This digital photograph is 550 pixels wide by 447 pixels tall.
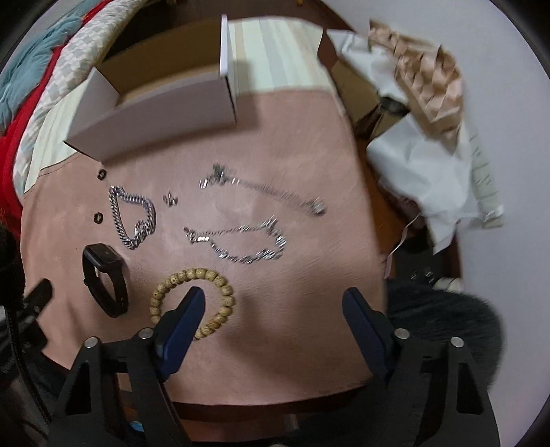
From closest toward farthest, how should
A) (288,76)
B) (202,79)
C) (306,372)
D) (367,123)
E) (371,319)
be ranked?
(371,319) → (202,79) → (306,372) → (288,76) → (367,123)

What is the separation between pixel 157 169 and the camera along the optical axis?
186mm

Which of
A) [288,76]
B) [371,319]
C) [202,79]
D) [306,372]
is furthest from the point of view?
[288,76]

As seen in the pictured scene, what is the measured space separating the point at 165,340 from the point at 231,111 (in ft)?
0.610

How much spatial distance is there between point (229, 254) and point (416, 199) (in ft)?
1.639

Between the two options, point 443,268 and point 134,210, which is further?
point 443,268

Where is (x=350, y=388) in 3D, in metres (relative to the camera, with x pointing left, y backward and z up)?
(-0.078, -0.162, -0.156)

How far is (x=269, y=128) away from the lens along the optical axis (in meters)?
0.190

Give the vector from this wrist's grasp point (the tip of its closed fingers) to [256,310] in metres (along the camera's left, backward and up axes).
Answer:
(0.015, -0.044, -0.029)

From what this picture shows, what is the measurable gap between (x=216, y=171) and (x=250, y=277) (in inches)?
3.95

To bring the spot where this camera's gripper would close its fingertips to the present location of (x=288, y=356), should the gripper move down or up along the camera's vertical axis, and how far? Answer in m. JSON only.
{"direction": "down", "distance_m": 0.074}

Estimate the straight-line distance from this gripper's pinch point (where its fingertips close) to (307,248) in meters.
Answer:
0.061

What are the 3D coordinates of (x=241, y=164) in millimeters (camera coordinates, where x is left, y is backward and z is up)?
(29, -186, 63)

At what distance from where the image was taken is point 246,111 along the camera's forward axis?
193 millimetres

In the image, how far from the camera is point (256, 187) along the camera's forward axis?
18.4cm

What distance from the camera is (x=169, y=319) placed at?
0.077 meters

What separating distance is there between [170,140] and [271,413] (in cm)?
30.5

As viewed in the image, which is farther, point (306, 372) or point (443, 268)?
point (443, 268)

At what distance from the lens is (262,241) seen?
0.179m

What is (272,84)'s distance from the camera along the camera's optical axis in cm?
19.7

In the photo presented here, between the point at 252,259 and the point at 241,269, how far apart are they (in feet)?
0.043

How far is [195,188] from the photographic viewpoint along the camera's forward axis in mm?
184

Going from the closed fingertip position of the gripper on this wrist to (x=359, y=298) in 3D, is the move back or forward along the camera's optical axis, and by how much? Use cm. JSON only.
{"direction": "back", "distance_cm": 3.6}

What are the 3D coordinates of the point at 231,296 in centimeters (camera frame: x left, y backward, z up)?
(3.6, -17.3, -5.4)

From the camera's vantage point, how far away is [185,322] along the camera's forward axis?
0.081 metres

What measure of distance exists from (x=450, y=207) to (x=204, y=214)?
60.0 centimetres

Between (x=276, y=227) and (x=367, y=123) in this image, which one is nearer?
(x=276, y=227)
